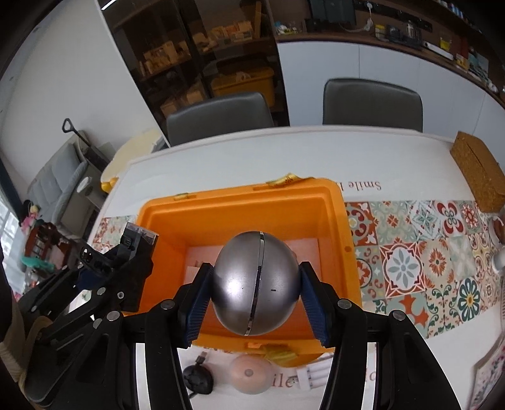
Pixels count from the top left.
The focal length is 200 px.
Measured across, the silver ball comes to 4.9 cm.
The silver ball lies at roughly 9.7 cm from the camera.
The camera sees the orange bin at (307,208) at a depth of 25.8 cm.
Going straight from the silver ball at (256,281) to the orange bin at (307,208) covers 18.1 cm.
